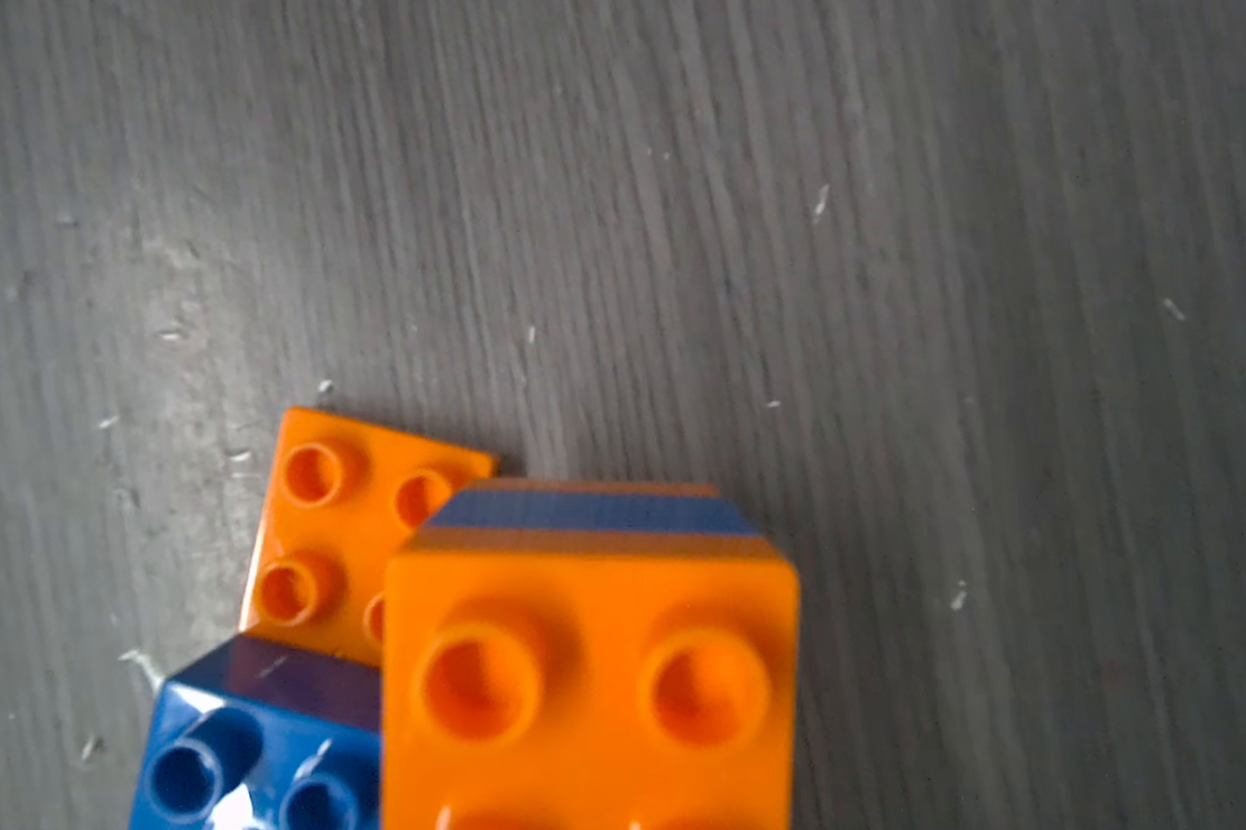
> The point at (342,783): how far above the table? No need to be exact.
3 centimetres
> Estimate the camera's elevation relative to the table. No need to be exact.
12 centimetres
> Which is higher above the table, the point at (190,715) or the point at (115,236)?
The point at (190,715)
